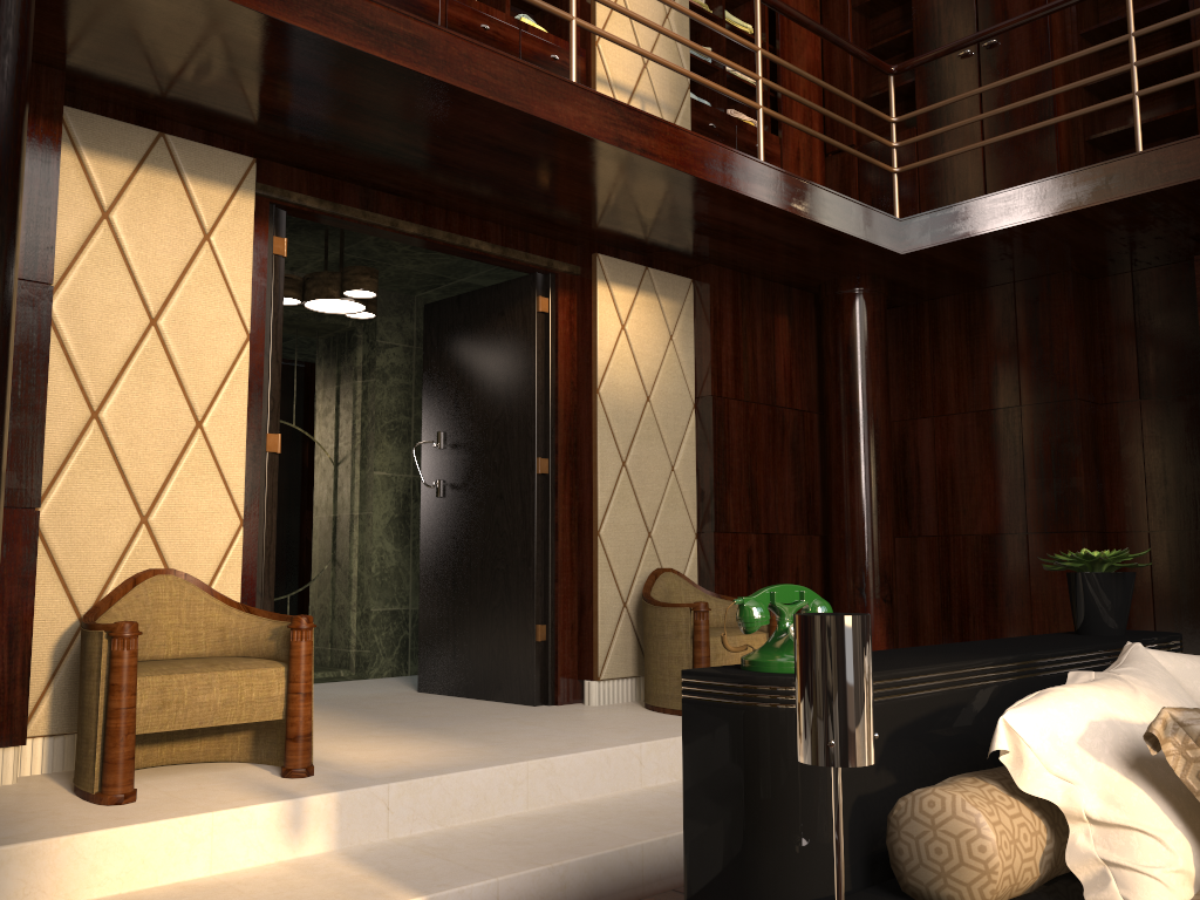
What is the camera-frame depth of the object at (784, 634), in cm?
162.9
